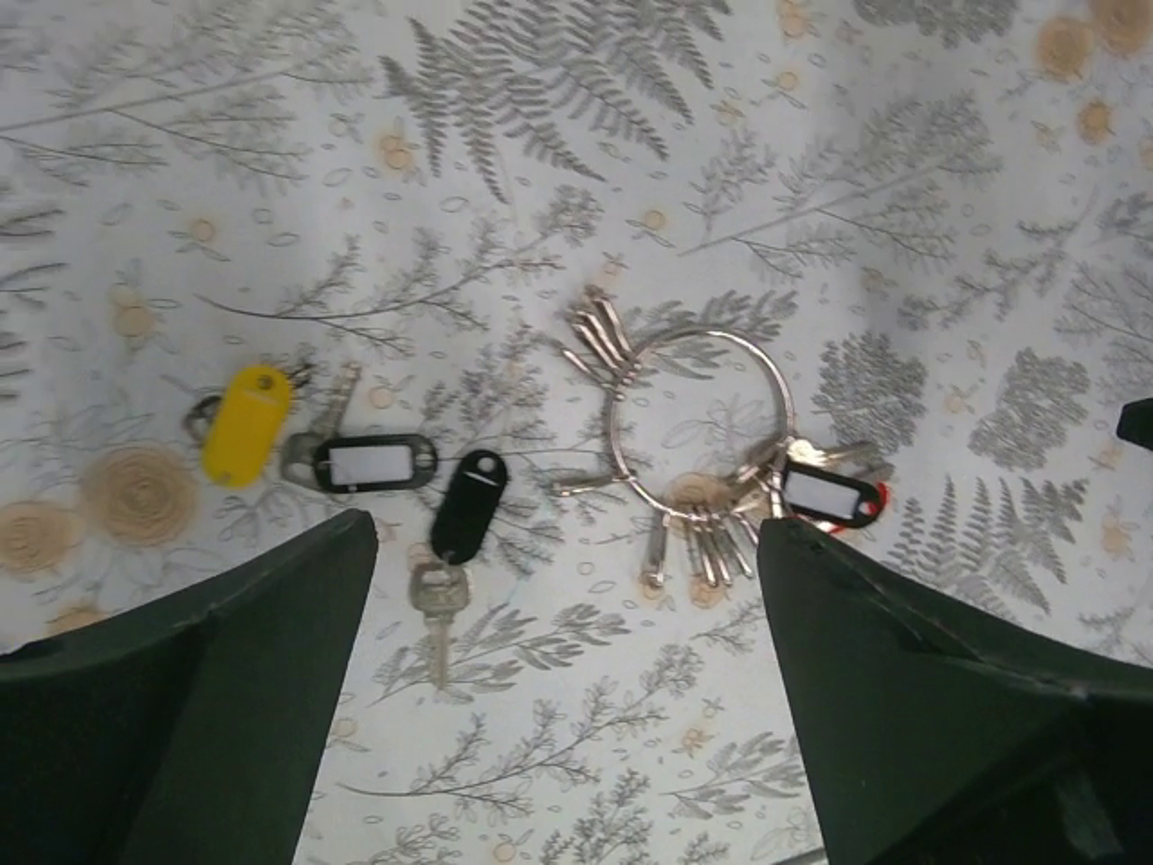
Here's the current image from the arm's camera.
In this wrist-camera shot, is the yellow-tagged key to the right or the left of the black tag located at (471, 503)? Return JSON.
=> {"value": "left"}
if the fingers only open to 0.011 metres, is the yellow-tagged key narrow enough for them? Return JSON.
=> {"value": false}
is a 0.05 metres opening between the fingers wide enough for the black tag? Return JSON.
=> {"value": true}
